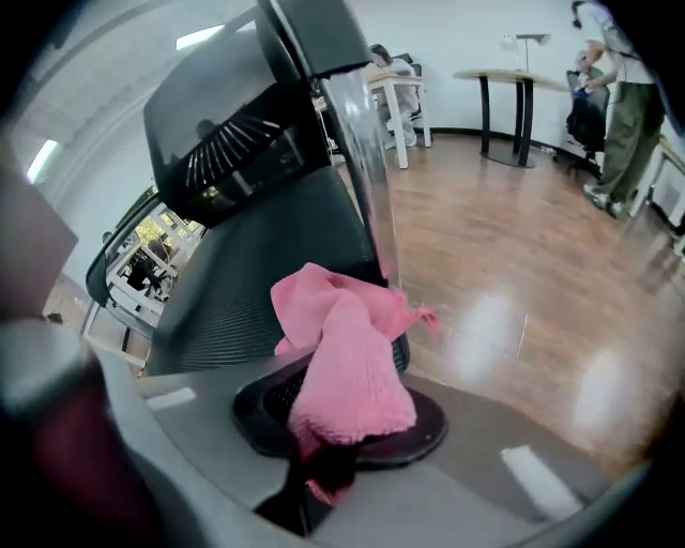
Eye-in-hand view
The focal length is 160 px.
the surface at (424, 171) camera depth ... 1.064 m
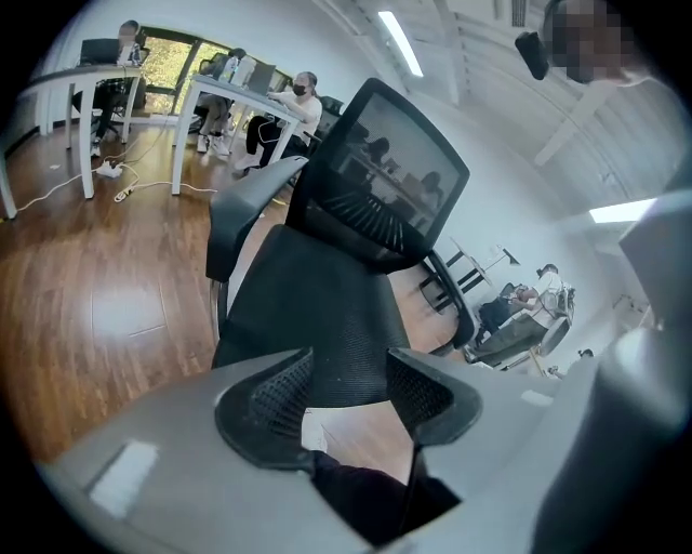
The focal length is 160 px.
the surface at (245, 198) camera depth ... 0.136 m
